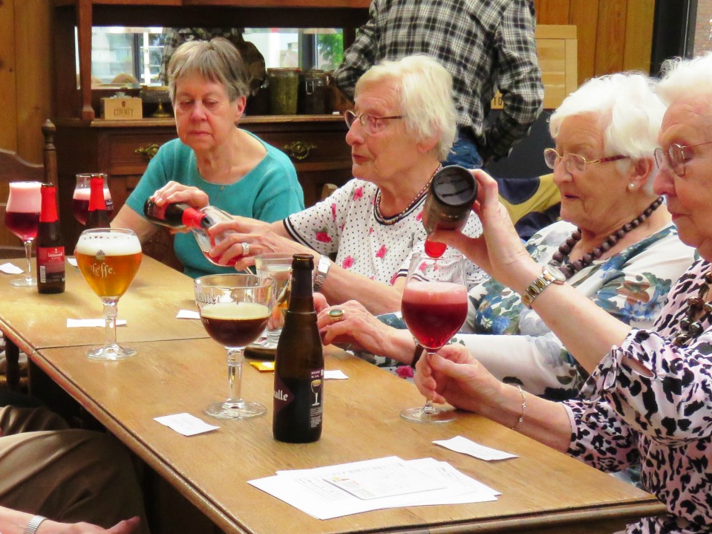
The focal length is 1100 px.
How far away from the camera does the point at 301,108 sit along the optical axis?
4.64 metres

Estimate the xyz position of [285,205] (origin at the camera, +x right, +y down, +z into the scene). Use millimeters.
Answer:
(-205, -178, 3190)

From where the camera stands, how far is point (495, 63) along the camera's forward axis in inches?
160

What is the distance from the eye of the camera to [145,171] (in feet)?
12.1

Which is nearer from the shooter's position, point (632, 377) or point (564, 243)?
point (632, 377)

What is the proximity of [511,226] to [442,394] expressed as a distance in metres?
0.36

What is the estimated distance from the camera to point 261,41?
4819 millimetres

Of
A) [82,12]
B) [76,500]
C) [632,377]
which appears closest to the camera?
[632,377]

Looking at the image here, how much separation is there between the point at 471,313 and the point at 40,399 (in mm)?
1199

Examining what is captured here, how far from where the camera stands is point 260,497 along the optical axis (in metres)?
1.29

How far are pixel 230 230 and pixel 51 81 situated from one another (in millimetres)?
2223

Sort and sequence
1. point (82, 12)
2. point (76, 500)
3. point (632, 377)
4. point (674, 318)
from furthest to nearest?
point (82, 12) → point (76, 500) → point (674, 318) → point (632, 377)

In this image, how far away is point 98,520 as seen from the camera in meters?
2.16

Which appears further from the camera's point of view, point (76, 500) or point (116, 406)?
point (76, 500)

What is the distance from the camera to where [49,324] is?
7.40 ft

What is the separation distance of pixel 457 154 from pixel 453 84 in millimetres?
274

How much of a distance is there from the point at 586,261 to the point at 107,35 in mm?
2892

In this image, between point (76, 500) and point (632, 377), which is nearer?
point (632, 377)

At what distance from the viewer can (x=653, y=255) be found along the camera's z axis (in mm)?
2011

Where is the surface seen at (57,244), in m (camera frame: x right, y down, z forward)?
(-0.73, -0.06, 2.64)

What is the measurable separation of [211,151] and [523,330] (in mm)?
1377

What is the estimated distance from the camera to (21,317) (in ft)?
7.60

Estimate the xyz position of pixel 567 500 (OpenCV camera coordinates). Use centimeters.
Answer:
(25, 28, 135)
